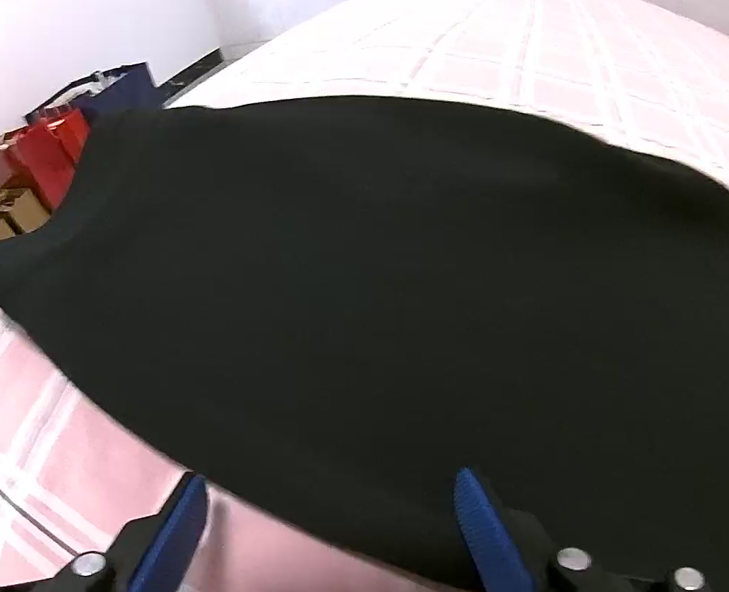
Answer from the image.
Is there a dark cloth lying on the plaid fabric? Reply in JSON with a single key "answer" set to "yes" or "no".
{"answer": "yes"}
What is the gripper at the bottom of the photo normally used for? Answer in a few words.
Grasping and holding things
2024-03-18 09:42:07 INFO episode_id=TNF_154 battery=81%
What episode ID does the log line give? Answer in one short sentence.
The episode ID is TNF_154.
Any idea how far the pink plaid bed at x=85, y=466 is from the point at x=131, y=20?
225.2 centimetres
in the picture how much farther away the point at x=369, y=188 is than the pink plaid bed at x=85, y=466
7.3 centimetres
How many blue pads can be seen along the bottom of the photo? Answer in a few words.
Two blue pads
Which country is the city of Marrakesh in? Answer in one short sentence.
Marrakesh is in Morocco.
